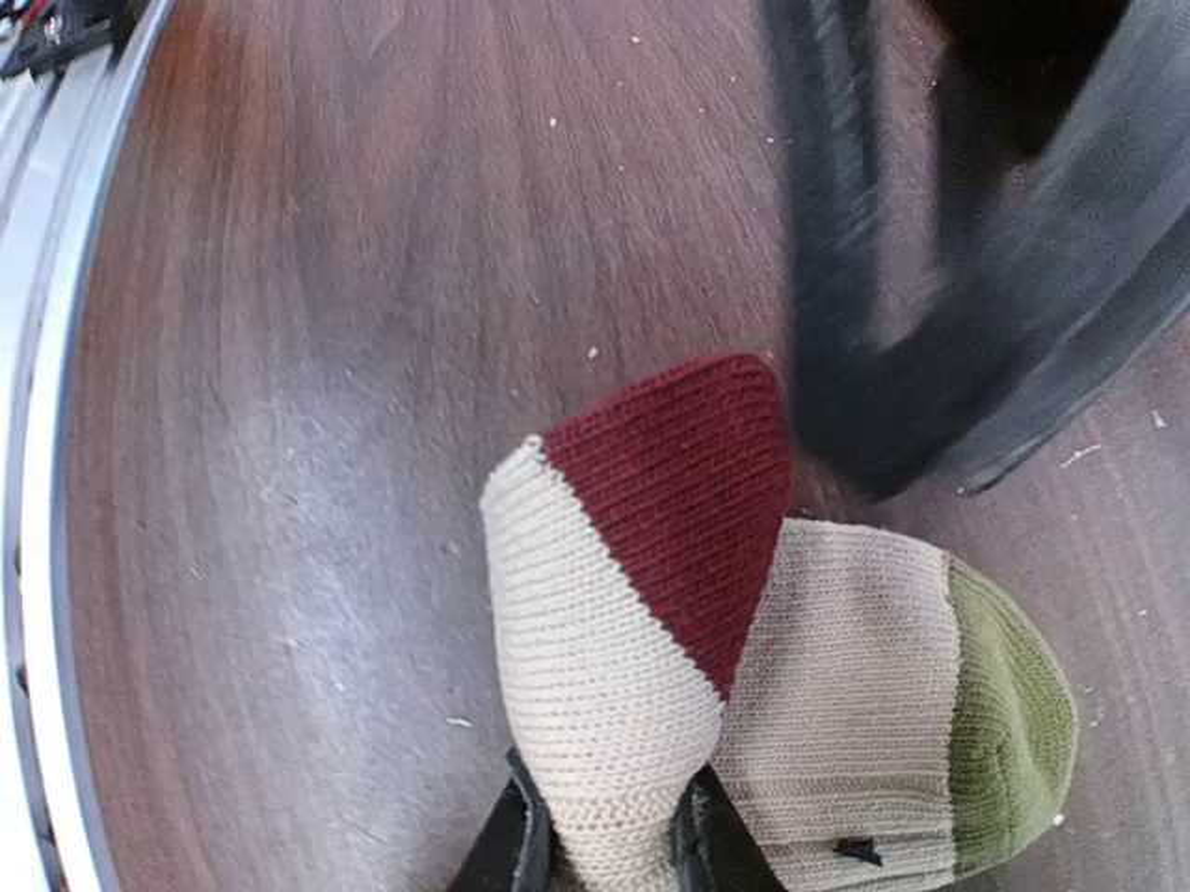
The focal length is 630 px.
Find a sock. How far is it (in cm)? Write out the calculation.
Position in the image: (634, 519)
Edges: (496, 644), (751, 617)
Apparent size = √((751 - 496)² + (644 - 617)²) = 256 px
Actual size ≈ 3.3 cm
Depth = focal length × actual size / apparent size = 630 × 3.3 / 256 = 8.1 cm
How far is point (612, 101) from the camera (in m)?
0.153
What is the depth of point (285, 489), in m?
0.113
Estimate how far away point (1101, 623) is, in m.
0.115
